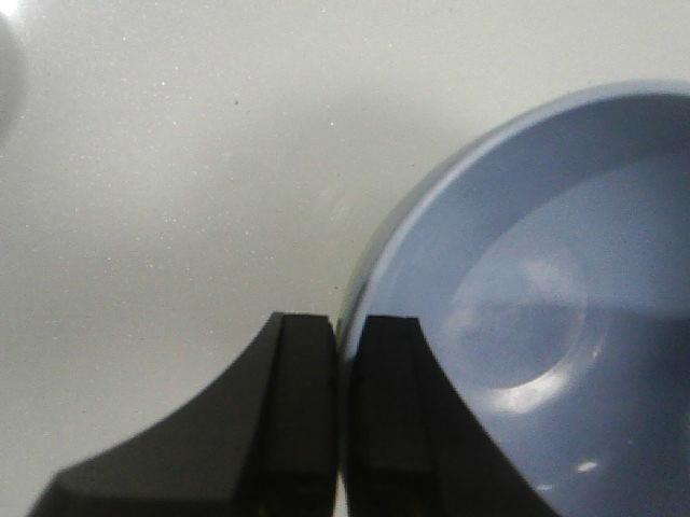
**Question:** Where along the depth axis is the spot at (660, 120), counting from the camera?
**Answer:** 0.133 m

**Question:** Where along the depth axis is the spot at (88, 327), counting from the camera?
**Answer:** 0.200 m

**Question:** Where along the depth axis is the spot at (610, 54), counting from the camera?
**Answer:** 0.211 m

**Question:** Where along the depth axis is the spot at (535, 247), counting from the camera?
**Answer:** 0.161 m

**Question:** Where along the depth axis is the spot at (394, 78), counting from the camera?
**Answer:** 0.202 m

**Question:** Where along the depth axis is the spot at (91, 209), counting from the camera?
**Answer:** 0.196 m

